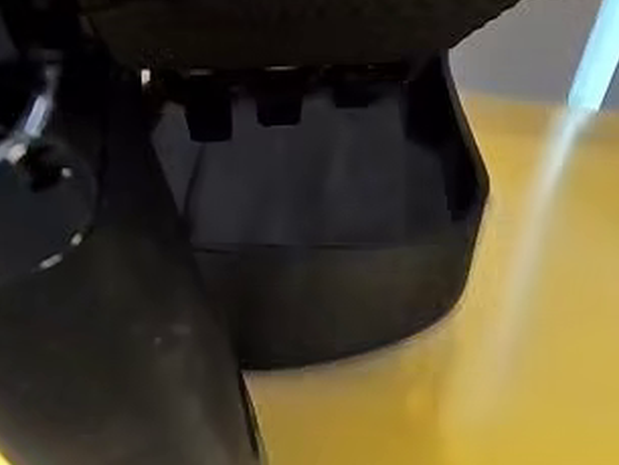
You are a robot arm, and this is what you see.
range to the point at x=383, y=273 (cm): 16.7
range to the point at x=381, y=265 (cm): 16.6
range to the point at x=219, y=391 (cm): 7.6
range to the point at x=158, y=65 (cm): 7.1
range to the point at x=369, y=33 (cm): 6.7
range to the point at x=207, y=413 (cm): 7.4
